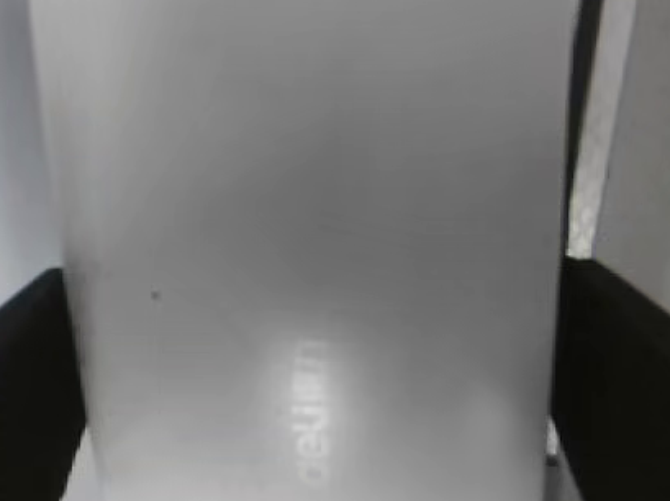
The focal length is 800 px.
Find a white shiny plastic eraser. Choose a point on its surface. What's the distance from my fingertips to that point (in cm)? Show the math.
Where the fingertips would meet: at (317, 317), depth ≈ 12.1 cm
White shiny plastic eraser: at (303, 226), depth ≈ 9.7 cm
Forward = object depth - fingertip depth = 9.7 - 12.1 = -2.4 cm
Right of the fingertips ≈ -0.1 cm
Down from the fingertips ≈ -1.6 cm
Straight-line distance = sqrt(forward^2 + right^2 + down^2) = sqrt((-2.4)^2 + (-0.1)^2 + (-1.6)^2) = 2.9 cm
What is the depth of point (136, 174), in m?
0.095
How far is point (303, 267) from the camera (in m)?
0.098
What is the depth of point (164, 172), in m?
0.095
